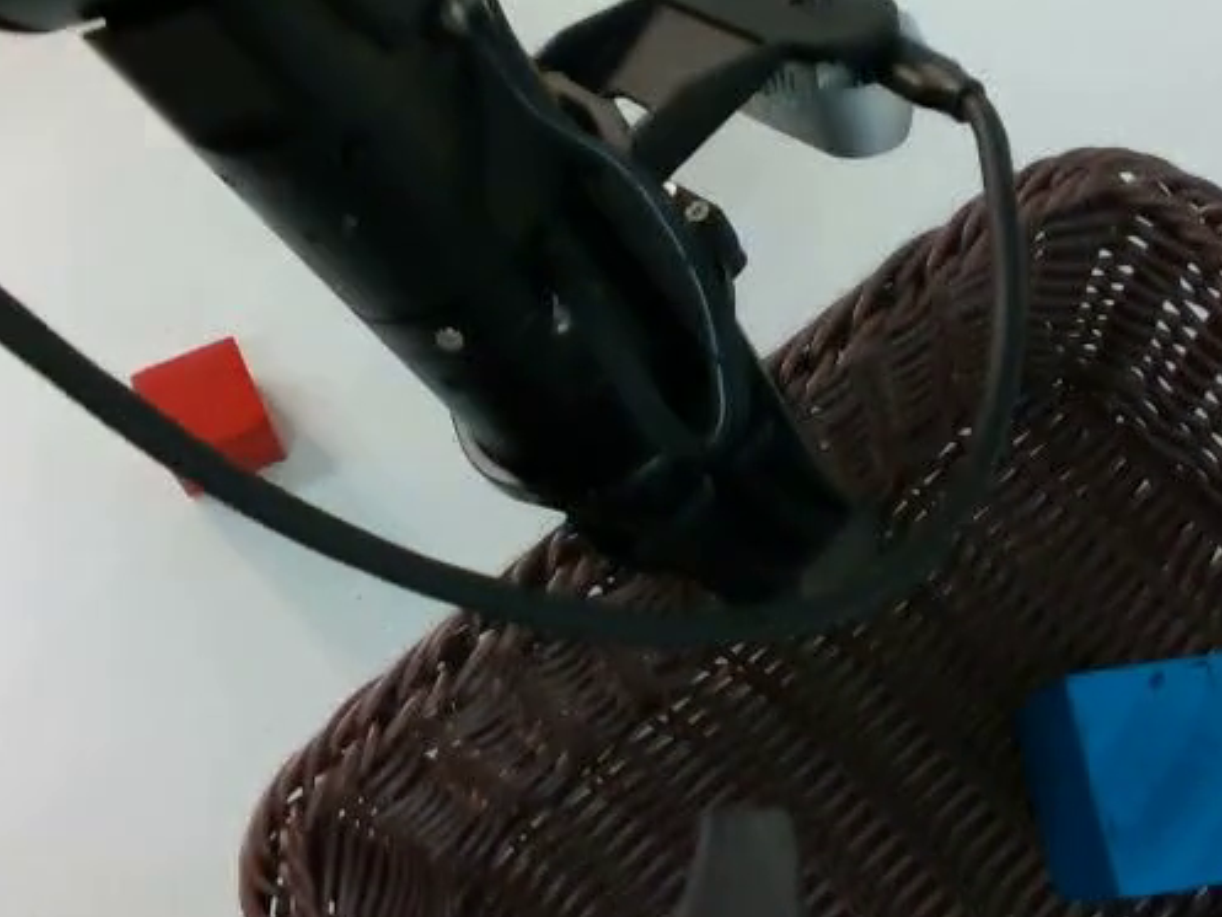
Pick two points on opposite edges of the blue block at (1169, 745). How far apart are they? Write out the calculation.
True span ~ 5.0 cm
Edges: (1157, 665), (1191, 888)
Span in pixels = sqrt((1191 - 1157)**2 + (888 - 665)**2) = 226 px
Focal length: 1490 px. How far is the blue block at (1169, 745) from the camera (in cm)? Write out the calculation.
Distance = focal length * true span / span in pixels = 1490 * 5.0 / 226 = 33.0 cm
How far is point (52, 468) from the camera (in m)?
0.42
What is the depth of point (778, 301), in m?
0.45
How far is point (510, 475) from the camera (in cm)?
29.4
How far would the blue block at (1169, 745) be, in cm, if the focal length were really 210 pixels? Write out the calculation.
Distance = focal length * true span / span in pixels = 210 * 5.0 / 226 = 4.6 cm
